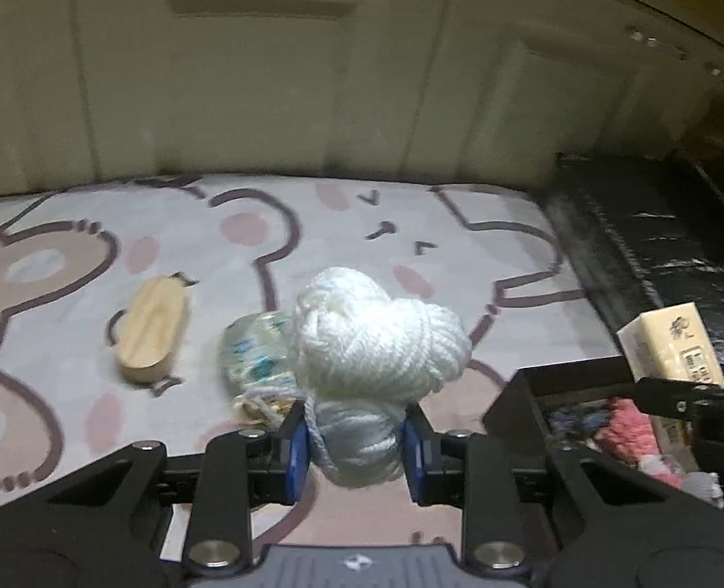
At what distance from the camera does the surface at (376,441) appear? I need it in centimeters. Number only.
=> 12.5
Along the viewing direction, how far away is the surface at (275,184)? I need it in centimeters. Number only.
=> 50.6
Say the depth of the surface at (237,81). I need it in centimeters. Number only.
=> 42.6
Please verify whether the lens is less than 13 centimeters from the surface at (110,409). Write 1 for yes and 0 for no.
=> 0
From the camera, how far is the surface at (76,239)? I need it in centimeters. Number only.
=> 41.8
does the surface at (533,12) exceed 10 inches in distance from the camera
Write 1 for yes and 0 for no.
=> 1
